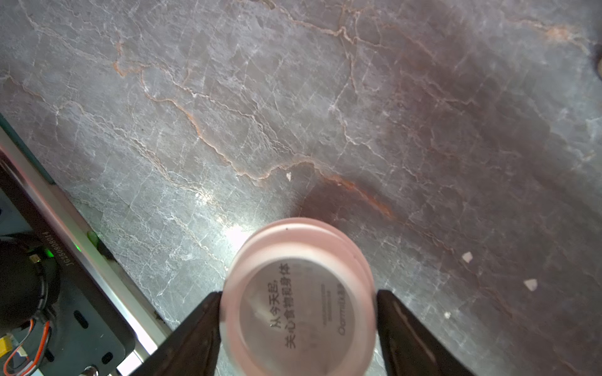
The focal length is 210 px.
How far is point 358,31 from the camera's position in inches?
6.25

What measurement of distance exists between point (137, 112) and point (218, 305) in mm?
161

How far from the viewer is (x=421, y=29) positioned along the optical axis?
0.156 meters

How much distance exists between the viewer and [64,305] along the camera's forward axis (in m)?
0.166

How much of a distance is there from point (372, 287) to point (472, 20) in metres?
0.191

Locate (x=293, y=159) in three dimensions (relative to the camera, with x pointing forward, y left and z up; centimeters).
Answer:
(16.4, 0.3, 1.8)

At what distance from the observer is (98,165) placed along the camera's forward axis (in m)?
0.174

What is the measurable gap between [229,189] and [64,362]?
7.18 inches

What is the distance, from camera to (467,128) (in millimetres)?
155

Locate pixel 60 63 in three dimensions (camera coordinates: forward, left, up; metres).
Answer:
(0.174, 0.195, 0.093)

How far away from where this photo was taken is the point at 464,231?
0.514 feet

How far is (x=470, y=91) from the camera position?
0.507 feet

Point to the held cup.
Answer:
(299, 276)

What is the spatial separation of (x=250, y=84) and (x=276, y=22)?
0.048 metres

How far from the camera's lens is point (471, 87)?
0.155 metres
